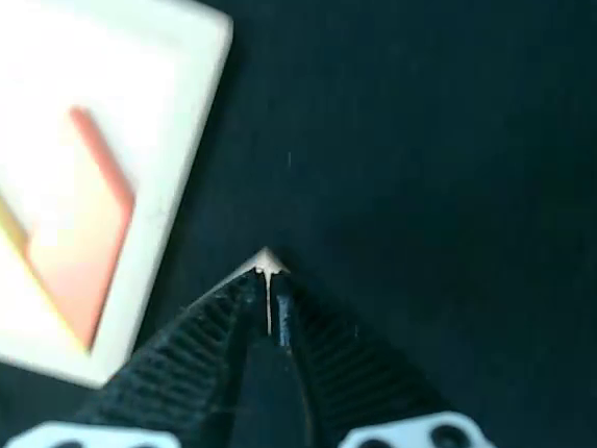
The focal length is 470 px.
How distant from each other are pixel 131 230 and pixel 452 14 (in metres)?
0.114

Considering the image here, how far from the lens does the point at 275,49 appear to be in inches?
5.33

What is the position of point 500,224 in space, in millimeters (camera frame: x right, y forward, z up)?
(65, 152, 0)

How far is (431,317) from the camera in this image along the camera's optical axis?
0.529 ft

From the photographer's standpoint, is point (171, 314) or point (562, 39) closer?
point (562, 39)

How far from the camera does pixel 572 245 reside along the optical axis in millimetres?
155

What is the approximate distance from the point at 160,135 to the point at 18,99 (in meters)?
0.041

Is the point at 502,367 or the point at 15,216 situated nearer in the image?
the point at 15,216

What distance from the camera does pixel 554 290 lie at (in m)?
0.160

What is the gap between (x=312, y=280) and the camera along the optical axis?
15.6 cm

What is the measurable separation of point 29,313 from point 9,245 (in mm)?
24

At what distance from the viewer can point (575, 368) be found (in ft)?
0.555

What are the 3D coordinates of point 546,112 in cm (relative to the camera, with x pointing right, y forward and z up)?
(7.5, 14.3, 3.4)

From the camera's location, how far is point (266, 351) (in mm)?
163

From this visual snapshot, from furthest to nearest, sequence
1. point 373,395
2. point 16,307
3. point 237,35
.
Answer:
point 16,307, point 237,35, point 373,395

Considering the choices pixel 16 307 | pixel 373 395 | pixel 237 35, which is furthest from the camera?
pixel 16 307

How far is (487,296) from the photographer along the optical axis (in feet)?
0.523

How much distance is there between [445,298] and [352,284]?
0.104 ft

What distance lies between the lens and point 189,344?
101mm

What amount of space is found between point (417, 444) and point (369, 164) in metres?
0.088

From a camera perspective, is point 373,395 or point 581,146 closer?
point 373,395

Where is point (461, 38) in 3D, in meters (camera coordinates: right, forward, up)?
(0.047, 0.136, 0.053)

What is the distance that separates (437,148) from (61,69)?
112 mm
